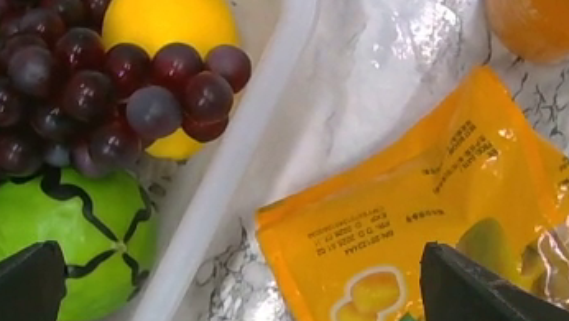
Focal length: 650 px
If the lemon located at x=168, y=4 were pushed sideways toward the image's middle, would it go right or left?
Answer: right
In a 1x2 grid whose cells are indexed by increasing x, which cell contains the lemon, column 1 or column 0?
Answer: column 0
